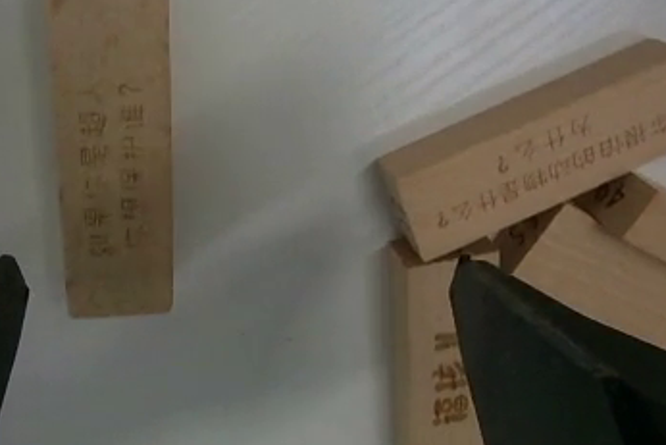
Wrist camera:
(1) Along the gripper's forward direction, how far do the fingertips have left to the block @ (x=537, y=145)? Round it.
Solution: 4 cm from the fingertips.
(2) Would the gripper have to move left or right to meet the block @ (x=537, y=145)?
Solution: Hmm, right.
